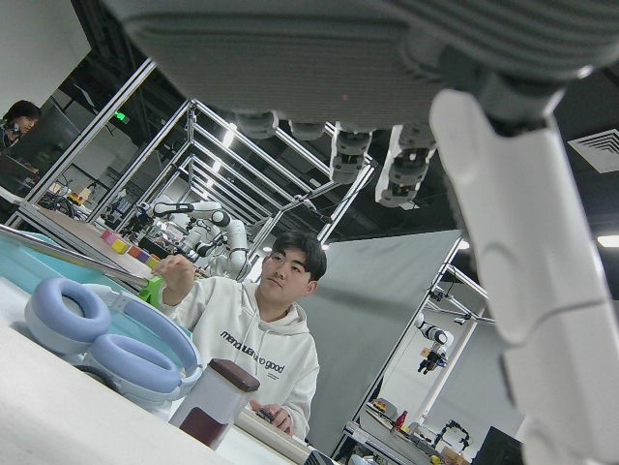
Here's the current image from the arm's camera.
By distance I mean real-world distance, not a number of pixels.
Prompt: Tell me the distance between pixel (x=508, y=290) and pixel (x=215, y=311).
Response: Measured in 3D, the distance from pixel (x=508, y=290) to pixel (x=215, y=311) is 1272 millimeters.

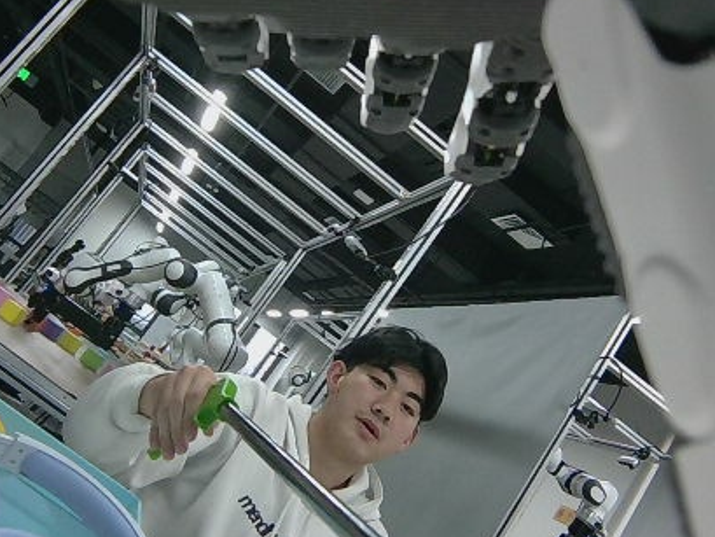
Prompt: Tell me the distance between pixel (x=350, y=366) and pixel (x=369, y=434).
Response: Measured in 3D, the distance from pixel (x=350, y=366) to pixel (x=369, y=434) is 101 millimeters.

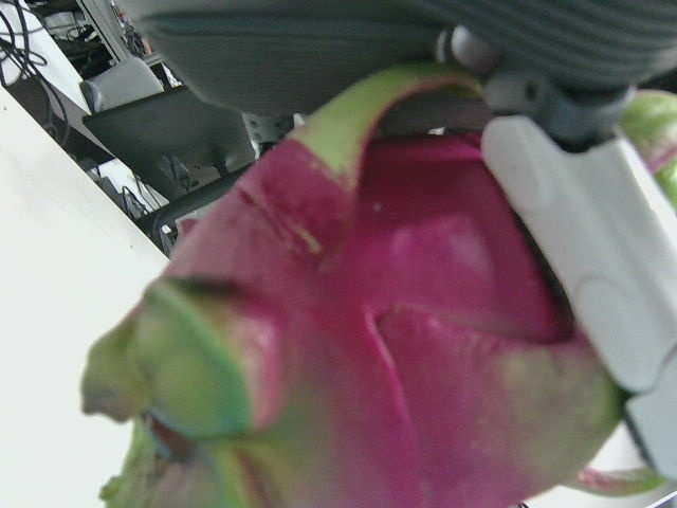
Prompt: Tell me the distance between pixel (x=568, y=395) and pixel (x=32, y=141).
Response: Measured in 3D, the distance from pixel (x=568, y=395) to pixel (x=32, y=141) is 692 millimeters.

